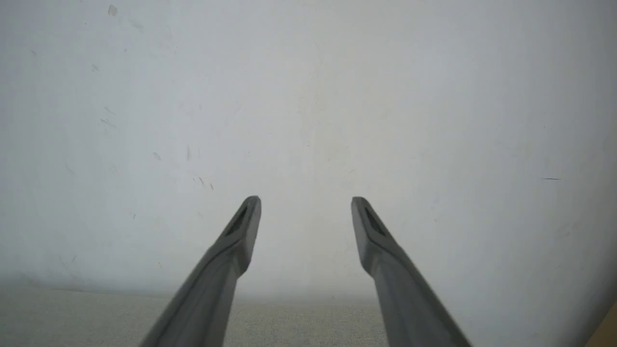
est. distance the spot at (342, 123) to the spot at (220, 60) (centimetres): 23.8
est. distance the spot at (202, 276) to the spot at (146, 248) (centimetres): 56.0
est. distance the spot at (423, 43) to the spot at (314, 307) (centimetres): 49.1
farther item, the spot at (96, 164) vs the spot at (202, 276): spot at (96, 164)
measured depth of the spot at (423, 43) (centimetres): 38.4
the spot at (220, 60) distance to camera (centimetres): 40.8
